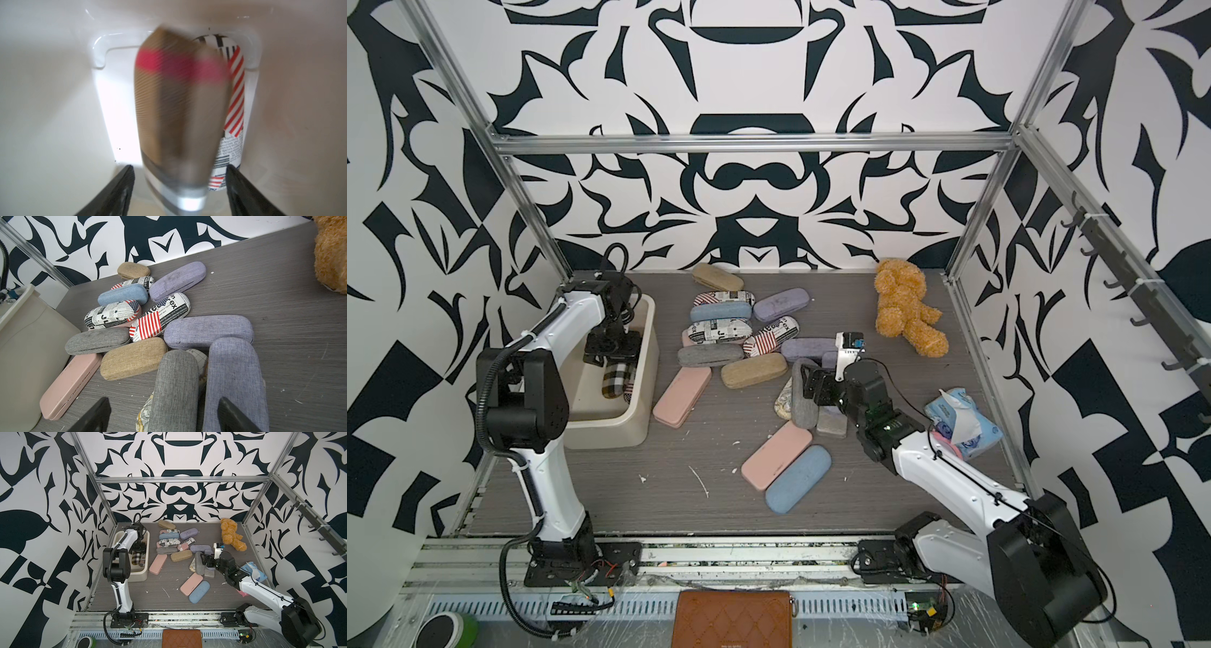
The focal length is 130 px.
* **the lilac case @ (235, 372) camera range (cm):** 16.2
* **the bench @ (291, 331) camera range (cm):** 22.9
* **lens-to-grey case @ (174, 392) distance (cm):** 16.5
* **the map case @ (145, 415) observed depth (cm):** 19.7
